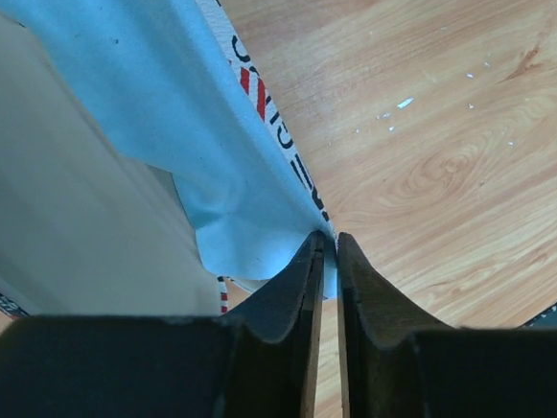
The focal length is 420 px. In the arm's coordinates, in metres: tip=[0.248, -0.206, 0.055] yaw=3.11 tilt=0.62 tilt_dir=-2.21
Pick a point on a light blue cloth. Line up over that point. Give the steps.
Light blue cloth: pixel (112, 15)
Going straight down, the gripper lands at: (288, 189)
Gap right in the image: about -0.060 m
Gap up in the image: about 0.074 m
Image right, in the arm's axes = (cos(yaw), sin(yaw)) = (cos(3.11), sin(3.11)) = (-1.000, 0.032)
Image up, in the arm's axes = (-sin(yaw), cos(yaw)) = (-0.032, -1.000)
Move = gap right * image right + gap up * image up = -0.060 * (-1.000, 0.032) + 0.074 * (-0.032, -1.000) = (0.058, -0.076) m
Target = tip + move = (0.248, -0.206) + (0.058, -0.076) = (0.306, -0.282) m
Length of the move = sqrt(0.058^2 + (-0.076)^2) = 0.096 m
Lined up to begin with (within 0.02 m)? 0.096 >= 0.02, so no
